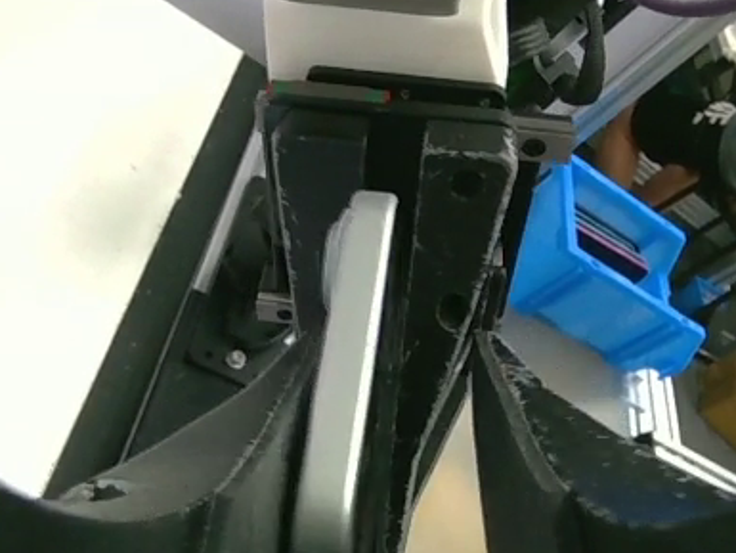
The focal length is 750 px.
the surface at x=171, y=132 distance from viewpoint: 64 cm.
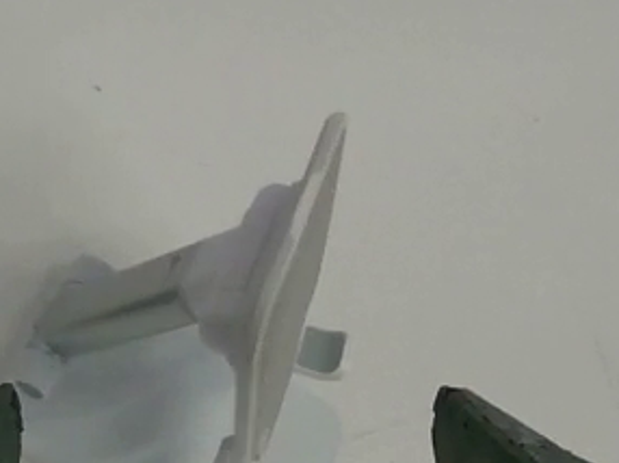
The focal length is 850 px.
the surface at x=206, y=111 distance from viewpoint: 33 cm.
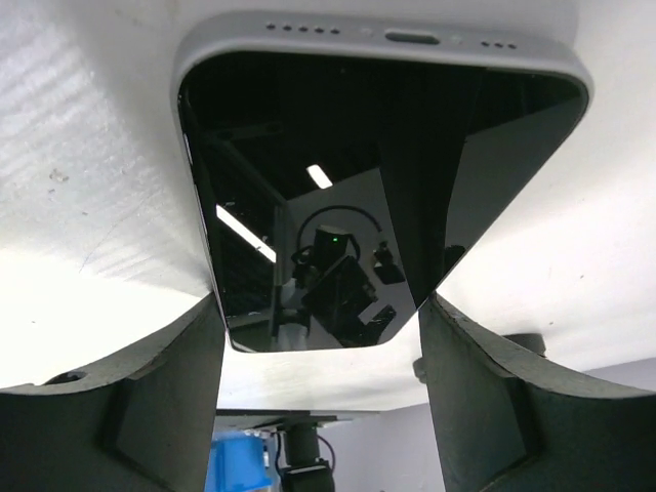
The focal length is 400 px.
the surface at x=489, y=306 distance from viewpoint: 22 cm.
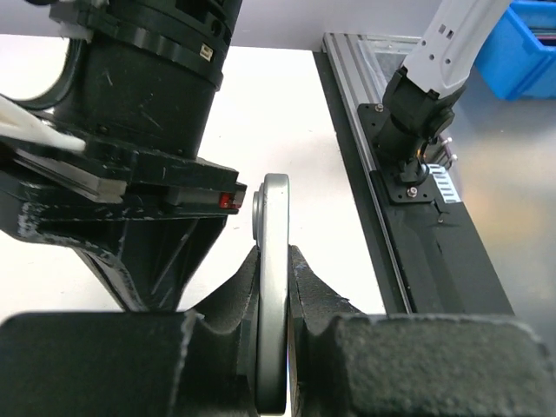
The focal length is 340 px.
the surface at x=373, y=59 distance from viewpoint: 66 cm.
